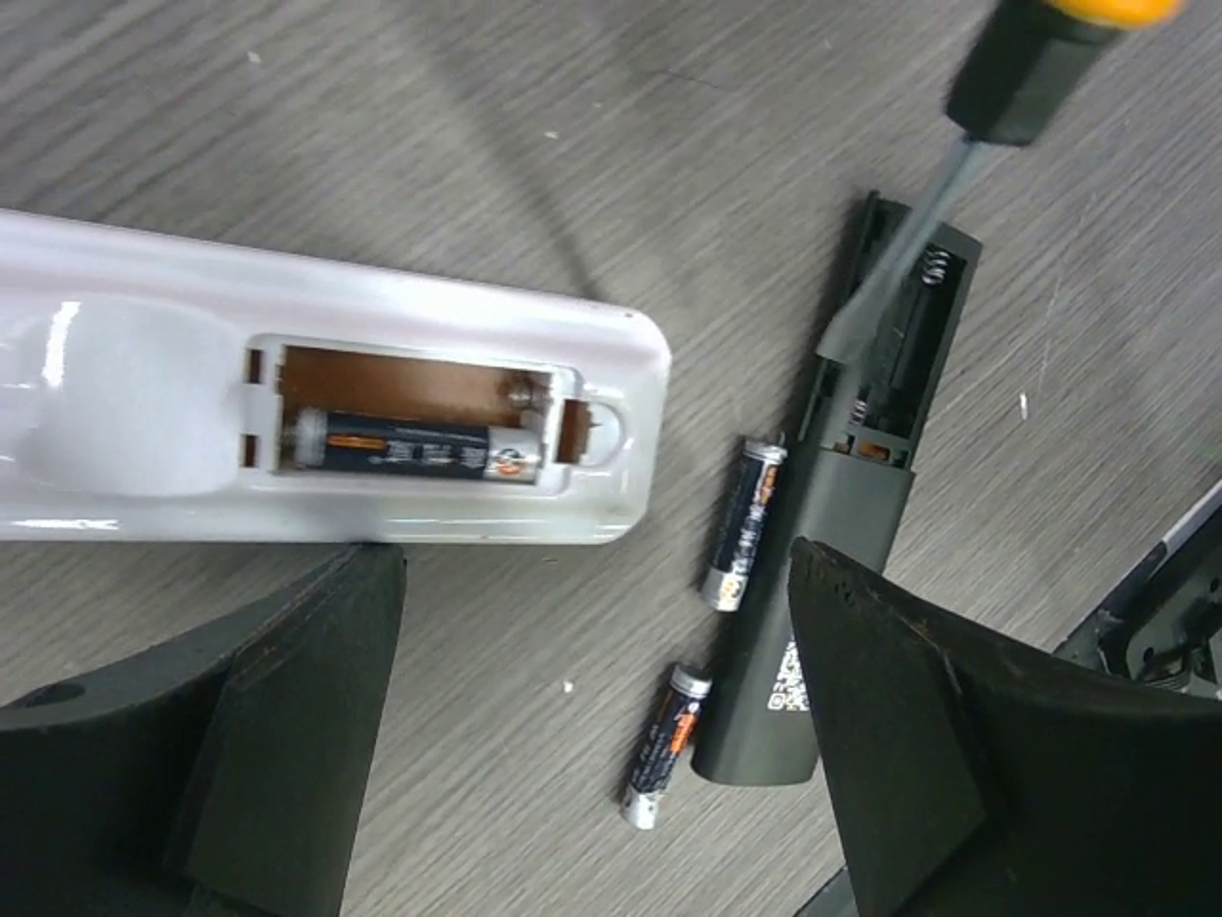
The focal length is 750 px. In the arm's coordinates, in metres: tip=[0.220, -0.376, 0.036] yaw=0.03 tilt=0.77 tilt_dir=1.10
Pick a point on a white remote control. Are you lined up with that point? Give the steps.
White remote control: pixel (325, 383)
Going straight down, the gripper lands at: (588, 548)
Offset right in the picture ≈ -0.048 m
Offset up in the picture ≈ 0.036 m
Picture right, in the arm's axes = (cos(yaw), sin(yaw)) = (cos(0.03), sin(0.03)) = (1.000, 0.030)
Picture up, in the arm's axes = (-sin(yaw), cos(yaw)) = (-0.030, 1.000)
Move = offset right * picture right + offset up * picture up = -0.048 * (1.000, 0.030) + 0.036 * (-0.030, 1.000) = (-0.049, 0.035) m
Target = tip + move = (0.220, -0.376) + (-0.049, 0.035) = (0.171, -0.341) m
Length of the move = sqrt((-0.049)^2 + 0.035^2) = 0.060 m
Lined up (within 0.02 m)? 0.060 >= 0.02, so no
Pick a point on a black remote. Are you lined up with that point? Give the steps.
Black remote: pixel (860, 516)
Going straight down, the gripper lands at: (588, 548)
Offset right in the picture ≈ 0.075 m
Offset up in the picture ≈ -0.003 m
Picture right, in the arm's axes = (cos(yaw), sin(yaw)) = (cos(0.03), sin(0.03)) = (1.000, 0.030)
Picture up, in the arm's axes = (-sin(yaw), cos(yaw)) = (-0.030, 1.000)
Move = offset right * picture right + offset up * picture up = 0.075 * (1.000, 0.030) + (-0.003) * (-0.030, 1.000) = (0.075, -0.001) m
Target = tip + move = (0.220, -0.376) + (0.075, -0.001) = (0.295, -0.377) m
Length of the move = sqrt(0.075^2 + (-0.001)^2) = 0.075 m
Lined up (within 0.02 m)? 0.075 >= 0.02, so no
